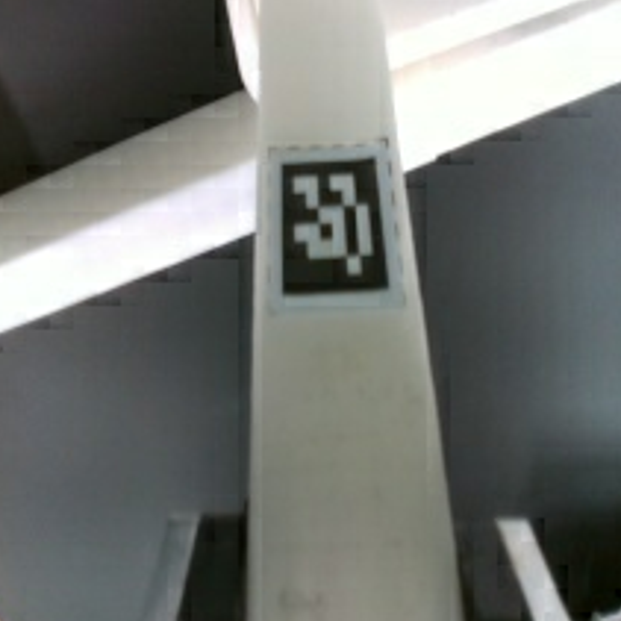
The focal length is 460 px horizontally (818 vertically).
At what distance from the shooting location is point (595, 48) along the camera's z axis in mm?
171

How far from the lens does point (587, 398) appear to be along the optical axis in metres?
0.312

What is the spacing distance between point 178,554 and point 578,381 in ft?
0.973

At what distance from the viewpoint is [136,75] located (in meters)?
0.196

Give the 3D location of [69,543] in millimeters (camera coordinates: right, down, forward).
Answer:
(-178, 96, 346)

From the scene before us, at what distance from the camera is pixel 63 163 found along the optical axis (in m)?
0.211

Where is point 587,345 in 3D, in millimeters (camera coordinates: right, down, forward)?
(172, 12, 289)

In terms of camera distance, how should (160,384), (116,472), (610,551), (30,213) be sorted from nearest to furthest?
(30,213), (160,384), (116,472), (610,551)

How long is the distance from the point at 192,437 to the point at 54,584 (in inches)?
6.30

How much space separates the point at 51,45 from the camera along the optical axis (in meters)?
0.188

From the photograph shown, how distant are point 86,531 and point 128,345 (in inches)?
4.91

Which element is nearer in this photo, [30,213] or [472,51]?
[472,51]

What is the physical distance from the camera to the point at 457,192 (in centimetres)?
23.2

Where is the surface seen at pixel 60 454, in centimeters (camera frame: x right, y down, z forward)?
(-16.0, 5.2, 30.1)

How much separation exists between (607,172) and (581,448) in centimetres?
14.8

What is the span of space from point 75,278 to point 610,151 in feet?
0.827

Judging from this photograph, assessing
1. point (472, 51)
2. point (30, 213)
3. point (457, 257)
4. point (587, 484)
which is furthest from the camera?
point (587, 484)

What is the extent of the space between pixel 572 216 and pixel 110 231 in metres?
0.226

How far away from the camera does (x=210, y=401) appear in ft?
0.947

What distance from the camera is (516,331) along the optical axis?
279 millimetres

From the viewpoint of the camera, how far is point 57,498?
0.322m

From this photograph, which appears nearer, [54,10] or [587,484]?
[54,10]
